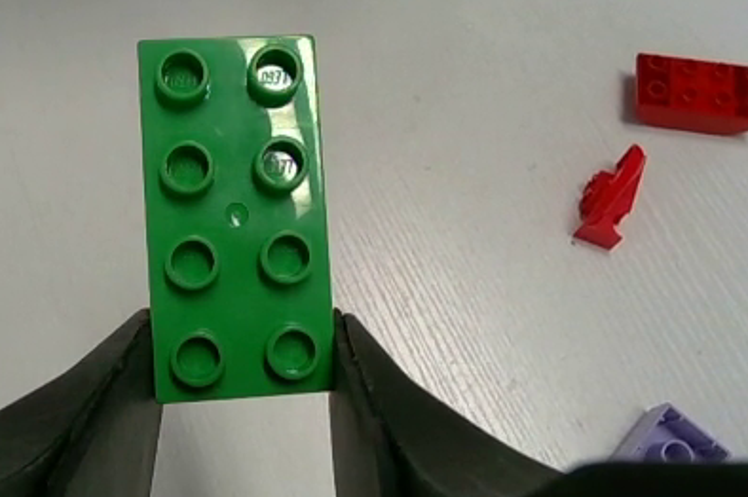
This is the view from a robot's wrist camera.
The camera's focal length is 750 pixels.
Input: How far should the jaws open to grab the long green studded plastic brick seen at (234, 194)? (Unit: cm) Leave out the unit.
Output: 3.1
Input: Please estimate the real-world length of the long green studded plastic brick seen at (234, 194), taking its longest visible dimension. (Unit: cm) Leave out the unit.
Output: 6.3
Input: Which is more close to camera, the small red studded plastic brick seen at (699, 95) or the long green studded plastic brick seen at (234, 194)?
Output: long green studded plastic brick
